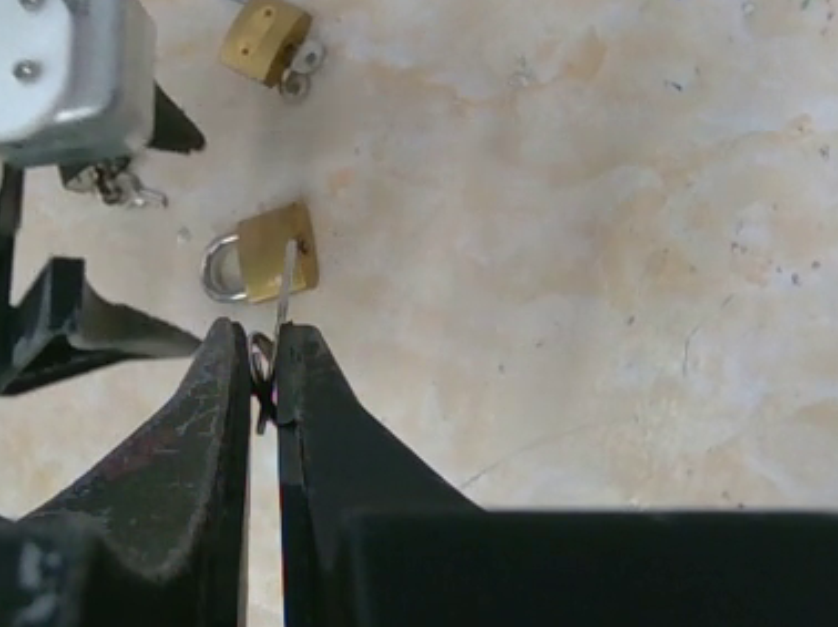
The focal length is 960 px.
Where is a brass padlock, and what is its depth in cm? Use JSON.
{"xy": [264, 233], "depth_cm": 41.7}
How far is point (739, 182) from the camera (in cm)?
32.5
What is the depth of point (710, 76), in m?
0.335
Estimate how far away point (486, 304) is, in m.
0.365
